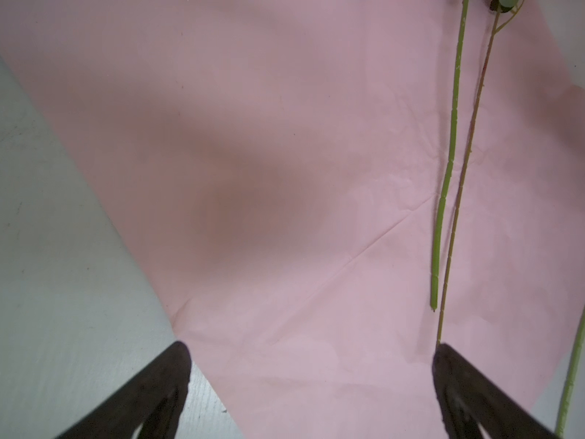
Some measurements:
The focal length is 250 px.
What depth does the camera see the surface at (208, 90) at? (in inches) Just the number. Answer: 7.5
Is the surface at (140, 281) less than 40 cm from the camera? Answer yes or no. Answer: yes
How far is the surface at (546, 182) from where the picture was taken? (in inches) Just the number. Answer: 11.4
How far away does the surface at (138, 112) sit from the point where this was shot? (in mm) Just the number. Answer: 179
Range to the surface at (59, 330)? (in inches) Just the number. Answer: 6.4
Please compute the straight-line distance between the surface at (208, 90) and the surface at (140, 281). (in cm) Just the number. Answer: 13.8
